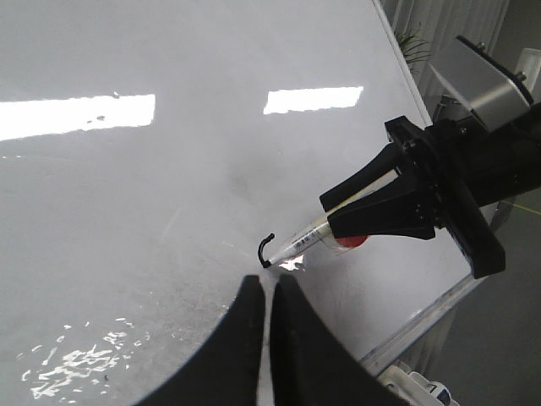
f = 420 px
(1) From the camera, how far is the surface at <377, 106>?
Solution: 54.6 cm
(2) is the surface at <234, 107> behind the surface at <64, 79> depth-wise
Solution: Yep
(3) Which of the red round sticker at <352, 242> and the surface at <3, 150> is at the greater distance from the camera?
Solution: The red round sticker at <352, 242>
